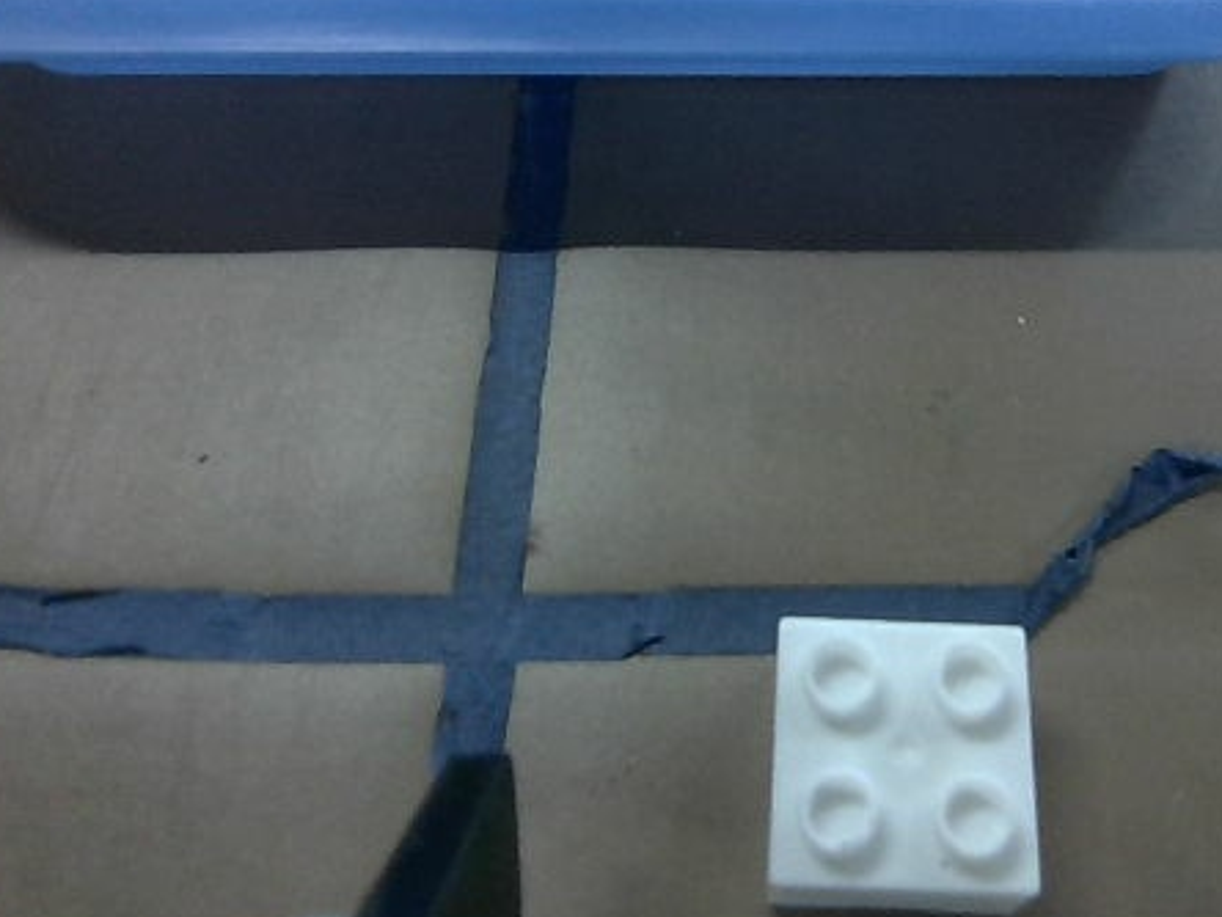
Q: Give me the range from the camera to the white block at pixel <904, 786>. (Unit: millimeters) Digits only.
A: 155
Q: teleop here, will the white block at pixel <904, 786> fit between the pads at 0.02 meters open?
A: No
